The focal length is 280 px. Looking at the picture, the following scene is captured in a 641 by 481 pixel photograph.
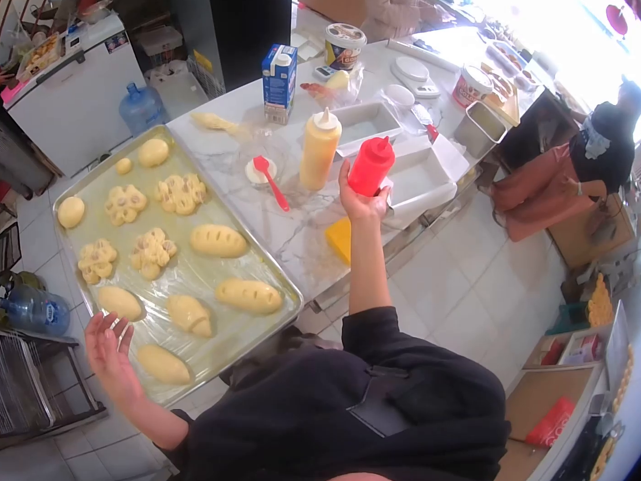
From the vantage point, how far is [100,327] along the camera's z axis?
0.263m

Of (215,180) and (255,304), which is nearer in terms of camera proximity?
(255,304)

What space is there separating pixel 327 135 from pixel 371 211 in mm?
155

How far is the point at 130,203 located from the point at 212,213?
0.194 meters

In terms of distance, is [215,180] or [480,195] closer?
[215,180]

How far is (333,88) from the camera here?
0.688 metres

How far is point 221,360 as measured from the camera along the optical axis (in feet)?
1.557

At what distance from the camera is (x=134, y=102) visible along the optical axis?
1088 mm

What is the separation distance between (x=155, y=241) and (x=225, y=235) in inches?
5.94

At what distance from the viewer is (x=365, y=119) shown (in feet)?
2.264

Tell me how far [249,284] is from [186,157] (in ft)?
1.123

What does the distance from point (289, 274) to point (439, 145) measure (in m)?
0.469

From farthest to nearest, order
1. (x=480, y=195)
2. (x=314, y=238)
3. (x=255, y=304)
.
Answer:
(x=480, y=195) → (x=314, y=238) → (x=255, y=304)

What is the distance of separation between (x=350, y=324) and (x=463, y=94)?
857 mm

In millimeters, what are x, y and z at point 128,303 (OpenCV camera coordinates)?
(-374, 133, 449)

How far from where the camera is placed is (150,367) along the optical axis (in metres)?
0.432

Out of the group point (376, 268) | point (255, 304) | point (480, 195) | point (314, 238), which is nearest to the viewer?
point (376, 268)

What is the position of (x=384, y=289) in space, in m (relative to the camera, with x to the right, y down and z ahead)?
(0.102, 0.077, 0.434)

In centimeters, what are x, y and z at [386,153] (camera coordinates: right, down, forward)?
(11.5, -14.5, 45.1)

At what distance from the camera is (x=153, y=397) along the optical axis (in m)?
0.420

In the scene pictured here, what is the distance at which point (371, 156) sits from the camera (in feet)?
1.485

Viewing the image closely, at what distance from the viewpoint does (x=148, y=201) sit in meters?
0.543

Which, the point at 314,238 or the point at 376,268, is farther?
the point at 314,238
